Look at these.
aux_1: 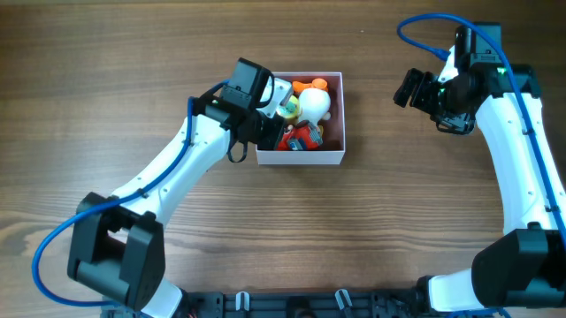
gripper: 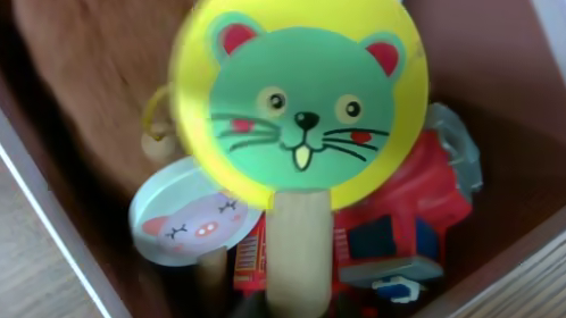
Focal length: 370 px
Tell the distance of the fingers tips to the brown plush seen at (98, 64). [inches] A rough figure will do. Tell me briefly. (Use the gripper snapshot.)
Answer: 4 inches away.
